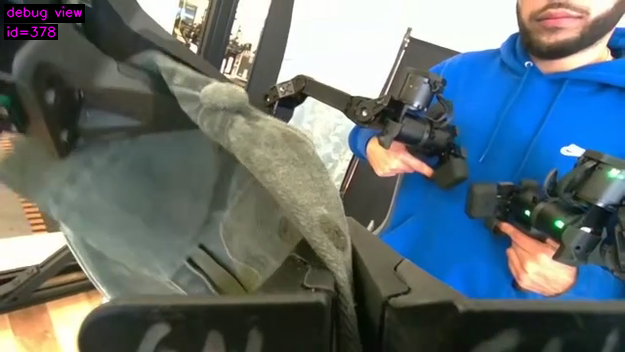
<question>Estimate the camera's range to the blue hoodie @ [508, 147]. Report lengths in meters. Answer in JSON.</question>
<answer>{"result_m": 0.62}</answer>
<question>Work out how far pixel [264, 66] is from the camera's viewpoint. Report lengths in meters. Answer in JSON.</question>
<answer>{"result_m": 2.43}</answer>
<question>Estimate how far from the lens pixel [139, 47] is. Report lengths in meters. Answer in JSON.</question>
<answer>{"result_m": 0.15}</answer>
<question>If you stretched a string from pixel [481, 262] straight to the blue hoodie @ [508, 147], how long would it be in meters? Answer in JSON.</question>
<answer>{"result_m": 0.24}</answer>
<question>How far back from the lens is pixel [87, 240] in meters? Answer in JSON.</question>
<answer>{"result_m": 0.15}</answer>
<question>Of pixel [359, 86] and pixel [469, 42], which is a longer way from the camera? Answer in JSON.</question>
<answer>{"result": "pixel [359, 86]"}</answer>
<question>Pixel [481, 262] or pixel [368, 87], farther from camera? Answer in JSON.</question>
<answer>{"result": "pixel [368, 87]"}</answer>
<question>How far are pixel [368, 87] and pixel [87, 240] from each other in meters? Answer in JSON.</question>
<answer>{"result_m": 2.24}</answer>
